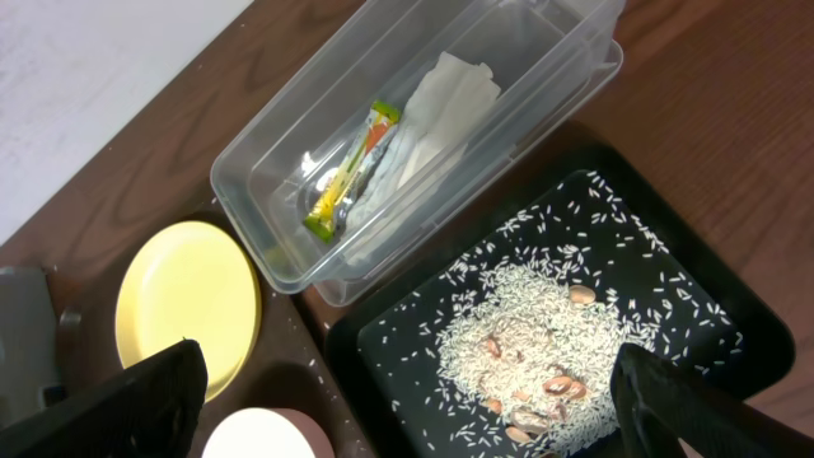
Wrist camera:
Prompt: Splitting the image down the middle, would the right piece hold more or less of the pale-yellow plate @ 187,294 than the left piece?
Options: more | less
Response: less

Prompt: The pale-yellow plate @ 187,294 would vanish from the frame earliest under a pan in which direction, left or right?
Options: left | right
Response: right

